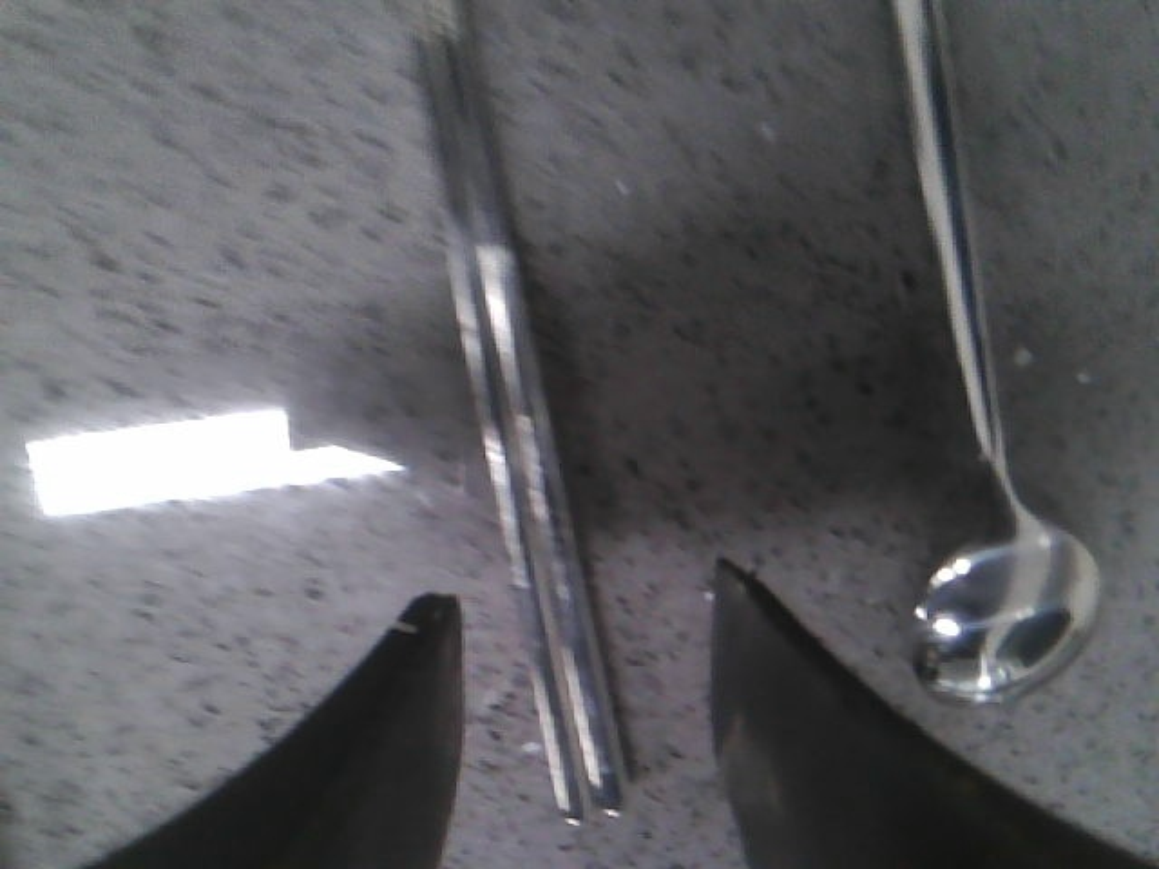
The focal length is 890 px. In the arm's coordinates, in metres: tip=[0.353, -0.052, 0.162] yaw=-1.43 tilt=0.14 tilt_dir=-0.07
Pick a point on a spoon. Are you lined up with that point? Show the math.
Spoon: pixel (1007, 607)
Going straight down, the gripper lands at: (584, 523)
Offset right in the image ≈ 0.082 m
Offset up in the image ≈ -0.021 m
Image right, in the arm's axes = (cos(yaw), sin(yaw)) = (cos(-1.43), sin(-1.43)) = (0.140, -0.990)
Image up, in the arm's axes = (-sin(yaw), cos(yaw)) = (0.990, 0.140)
Move = offset right × image right + offset up × image up = 0.082 × (0.140, -0.990) + (-0.021) × (0.990, 0.140) = (-0.009, -0.084) m
Goal = tip + move = (0.353, -0.052) + (-0.009, -0.084) = (0.344, -0.136) m
Distance to move = √((-0.009)² + (-0.084)²) = 0.084 m
Lined up (within 0.02 m)? 0.084 ≥ 0.02, so no
